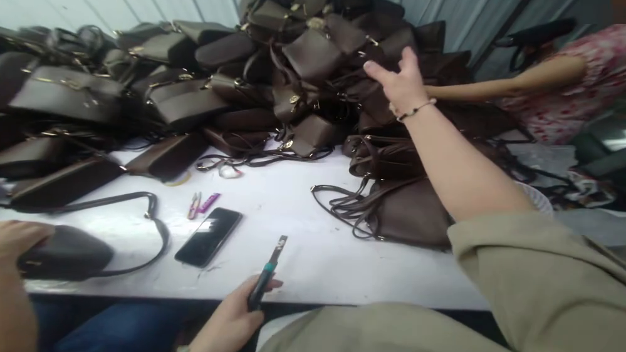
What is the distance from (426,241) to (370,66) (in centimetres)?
47.4

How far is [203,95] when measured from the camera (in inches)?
26.16

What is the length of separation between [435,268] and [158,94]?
98.1 centimetres

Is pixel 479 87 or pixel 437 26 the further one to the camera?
pixel 437 26

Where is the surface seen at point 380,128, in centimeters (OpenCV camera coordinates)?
(19.4, -18.4, 54.5)

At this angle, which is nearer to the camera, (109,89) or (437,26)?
(109,89)

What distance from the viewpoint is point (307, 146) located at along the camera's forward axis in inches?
25.59

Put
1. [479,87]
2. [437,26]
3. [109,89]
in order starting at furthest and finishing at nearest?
[437,26], [109,89], [479,87]

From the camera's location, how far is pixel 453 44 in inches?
42.04

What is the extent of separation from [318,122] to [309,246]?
0.454 m

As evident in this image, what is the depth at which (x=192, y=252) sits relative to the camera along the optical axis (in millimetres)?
491

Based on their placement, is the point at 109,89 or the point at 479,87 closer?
the point at 479,87

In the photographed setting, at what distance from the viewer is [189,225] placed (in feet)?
1.780

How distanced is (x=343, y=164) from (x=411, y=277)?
40.6 centimetres

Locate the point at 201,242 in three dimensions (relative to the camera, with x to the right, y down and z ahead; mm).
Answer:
(-260, 203, 505)

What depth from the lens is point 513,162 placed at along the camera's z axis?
0.551m

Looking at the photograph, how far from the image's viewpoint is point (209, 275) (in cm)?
46.9

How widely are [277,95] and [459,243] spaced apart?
2.337ft

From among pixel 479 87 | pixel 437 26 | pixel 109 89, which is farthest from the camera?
pixel 437 26

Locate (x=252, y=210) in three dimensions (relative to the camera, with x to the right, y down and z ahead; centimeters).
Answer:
(-16.4, 12.1, 56.6)

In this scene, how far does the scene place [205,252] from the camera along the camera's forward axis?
489 millimetres

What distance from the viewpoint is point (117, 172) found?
637 millimetres

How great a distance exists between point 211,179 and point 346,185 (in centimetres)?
41.6
